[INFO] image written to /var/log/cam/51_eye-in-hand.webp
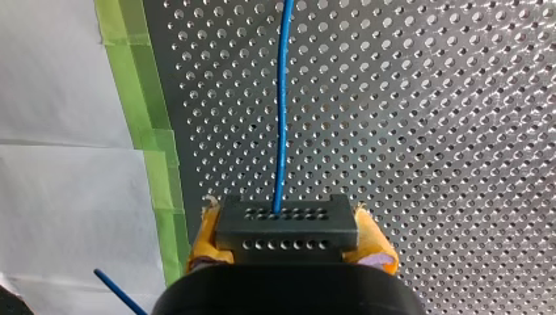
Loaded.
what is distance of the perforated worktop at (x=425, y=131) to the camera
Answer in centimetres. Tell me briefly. Estimated at 41.7cm.
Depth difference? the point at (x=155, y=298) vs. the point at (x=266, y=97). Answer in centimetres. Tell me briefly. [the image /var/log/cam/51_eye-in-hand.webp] Looks like 16.4cm.
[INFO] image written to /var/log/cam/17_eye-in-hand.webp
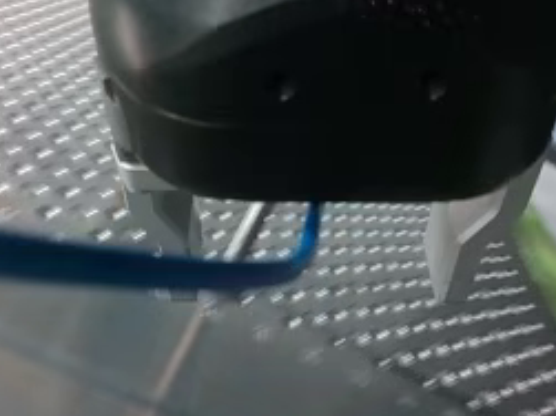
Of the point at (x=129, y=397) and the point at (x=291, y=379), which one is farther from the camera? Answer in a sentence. The point at (x=291, y=379) is farther.
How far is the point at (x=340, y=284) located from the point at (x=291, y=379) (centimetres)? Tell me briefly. Straight line: 8.2cm.
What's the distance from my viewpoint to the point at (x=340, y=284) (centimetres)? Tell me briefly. About 30.0cm.
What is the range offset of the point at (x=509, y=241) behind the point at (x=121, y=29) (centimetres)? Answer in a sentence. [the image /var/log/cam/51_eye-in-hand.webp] It's 6.9cm farther away.
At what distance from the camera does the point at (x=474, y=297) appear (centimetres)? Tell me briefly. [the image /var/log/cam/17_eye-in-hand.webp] Close to 35.9cm.
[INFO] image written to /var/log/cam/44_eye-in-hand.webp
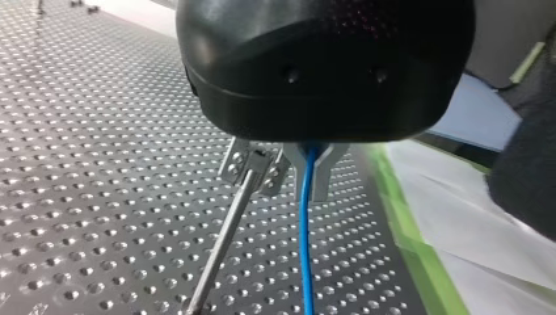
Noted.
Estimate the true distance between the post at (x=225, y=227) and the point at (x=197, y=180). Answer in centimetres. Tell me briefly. Roughly 17.6cm in a straight line.
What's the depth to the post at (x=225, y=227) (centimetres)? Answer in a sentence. The camera is 21.5cm from the post at (x=225, y=227).
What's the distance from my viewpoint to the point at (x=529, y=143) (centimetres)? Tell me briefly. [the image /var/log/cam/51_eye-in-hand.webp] Depth: 41.5cm.
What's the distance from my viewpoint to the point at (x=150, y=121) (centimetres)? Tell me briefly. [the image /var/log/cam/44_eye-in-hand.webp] Close to 45.1cm.
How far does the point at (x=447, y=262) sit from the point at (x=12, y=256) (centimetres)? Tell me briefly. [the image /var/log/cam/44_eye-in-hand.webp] About 39.7cm apart.
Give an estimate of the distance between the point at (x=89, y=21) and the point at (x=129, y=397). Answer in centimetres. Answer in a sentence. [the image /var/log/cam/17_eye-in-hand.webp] My estimate is 35.6cm.
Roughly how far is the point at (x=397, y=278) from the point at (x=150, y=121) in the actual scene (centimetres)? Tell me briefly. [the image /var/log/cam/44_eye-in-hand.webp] About 30.9cm apart.
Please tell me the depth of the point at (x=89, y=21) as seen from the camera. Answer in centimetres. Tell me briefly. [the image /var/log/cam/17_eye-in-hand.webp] 47.7cm, roughly.
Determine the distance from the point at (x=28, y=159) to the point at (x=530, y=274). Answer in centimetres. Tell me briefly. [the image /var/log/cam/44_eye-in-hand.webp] approx 56.3cm
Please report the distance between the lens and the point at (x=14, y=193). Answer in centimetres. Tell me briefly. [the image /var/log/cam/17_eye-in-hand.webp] About 24.6cm from the camera.
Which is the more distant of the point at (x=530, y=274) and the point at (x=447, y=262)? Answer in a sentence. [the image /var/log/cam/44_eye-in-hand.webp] I'd go with the point at (x=530, y=274).
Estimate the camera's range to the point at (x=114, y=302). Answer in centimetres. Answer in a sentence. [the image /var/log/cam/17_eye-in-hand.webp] It's 21.7cm away.
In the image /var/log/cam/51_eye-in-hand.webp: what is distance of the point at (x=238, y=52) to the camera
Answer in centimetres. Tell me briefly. Depth: 39.9cm.
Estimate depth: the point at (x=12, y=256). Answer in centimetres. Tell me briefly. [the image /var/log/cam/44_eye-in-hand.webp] Roughly 23.5cm.
